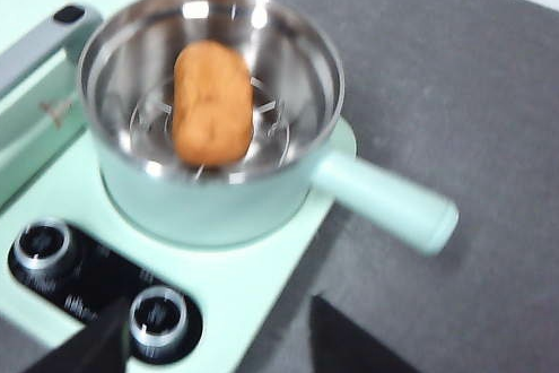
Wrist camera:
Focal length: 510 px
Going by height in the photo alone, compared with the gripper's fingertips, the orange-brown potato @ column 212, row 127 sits higher.
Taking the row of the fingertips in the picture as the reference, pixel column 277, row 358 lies below it.
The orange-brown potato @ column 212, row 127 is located 179 millimeters from the end effector's fingertips.
